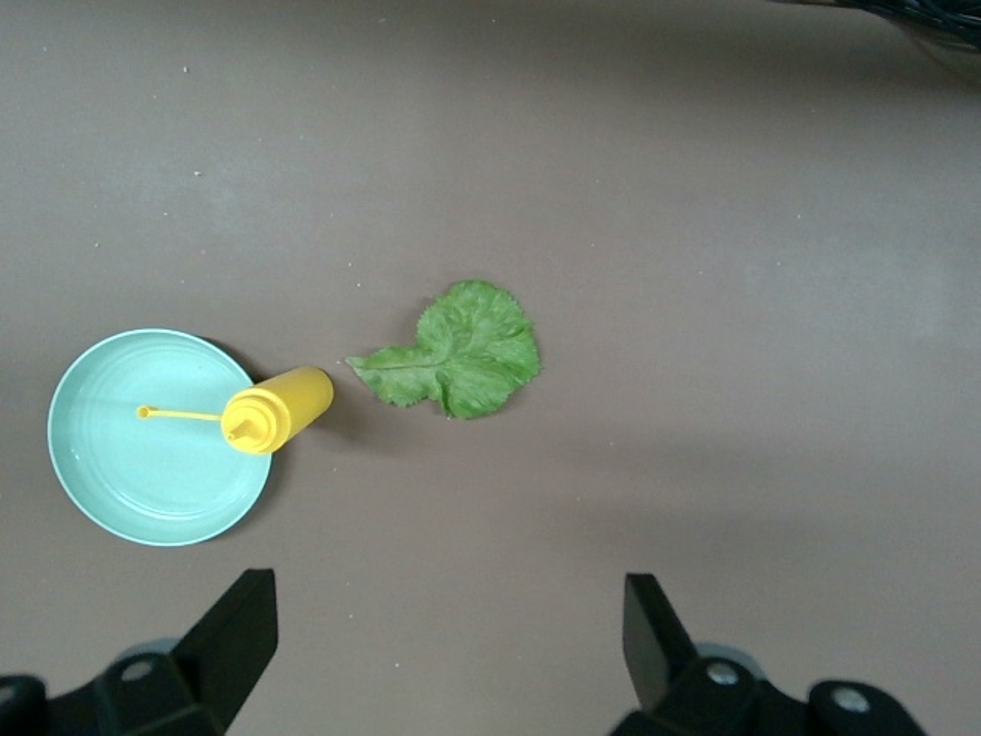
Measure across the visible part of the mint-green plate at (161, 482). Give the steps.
Physical size ≈ 20.1 cm
Opposite edges: (128, 331), (183, 544)
Size in pixels = √((183 − 128)² + (544 − 331)²) = 220 px
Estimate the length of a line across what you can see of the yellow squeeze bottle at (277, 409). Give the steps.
Physical size ≈ 4.7 cm
Opposite edges: (264, 382), (292, 438)
Size in pixels = √((292 − 264)² + (438 − 382)²) = 63 px
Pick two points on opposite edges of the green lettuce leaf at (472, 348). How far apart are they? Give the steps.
Physical size ≈ 14.7 cm
Opposite edges: (393, 404), (524, 313)
Size in pixels = √((524 − 393)² + (404 − 313)²) = 160 px
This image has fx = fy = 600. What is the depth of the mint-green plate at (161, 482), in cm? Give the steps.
Depth = focal length × physical size / size in pixels = 600 × 20.1 / 220 = 54.8 cm
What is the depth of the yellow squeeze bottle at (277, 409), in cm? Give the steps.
Depth = focal length × physical size / size in pixels = 600 × 4.7 / 63 = 44.8 cm
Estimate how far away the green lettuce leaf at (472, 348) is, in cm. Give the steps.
Depth = focal length × physical size / size in pixels = 600 × 14.7 / 160 = 55.1 cm
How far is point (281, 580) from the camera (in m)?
0.571
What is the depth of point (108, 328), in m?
0.541
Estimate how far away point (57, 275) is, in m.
0.535
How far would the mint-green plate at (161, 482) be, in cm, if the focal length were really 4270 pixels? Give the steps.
Depth = focal length × physical size / size in pixels = 4270 × 20.1 / 220 = 390.1 cm
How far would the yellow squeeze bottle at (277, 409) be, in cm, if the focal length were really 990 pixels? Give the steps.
Depth = focal length × physical size / size in pixels = 990 × 4.7 / 63 = 73.9 cm
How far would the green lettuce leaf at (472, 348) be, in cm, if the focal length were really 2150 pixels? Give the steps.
Depth = focal length × physical size / size in pixels = 2150 × 14.7 / 160 = 197.5 cm
